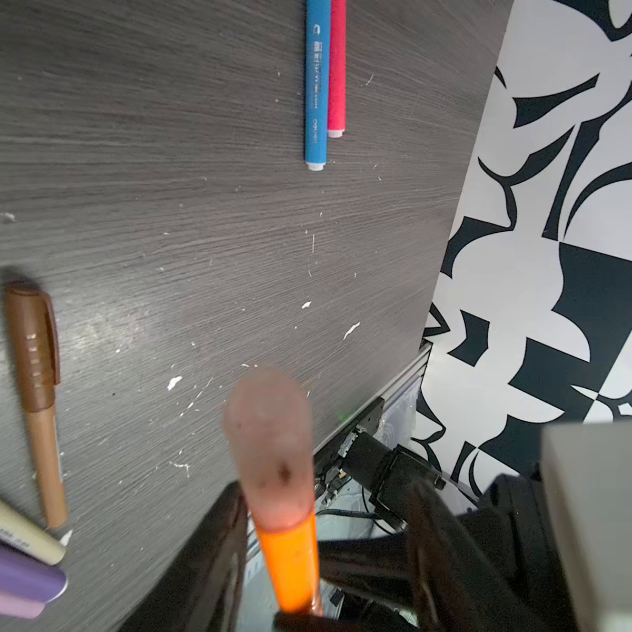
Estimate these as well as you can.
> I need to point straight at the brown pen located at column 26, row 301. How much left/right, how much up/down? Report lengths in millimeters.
126 left, then 21 up
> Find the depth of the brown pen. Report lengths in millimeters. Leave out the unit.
150
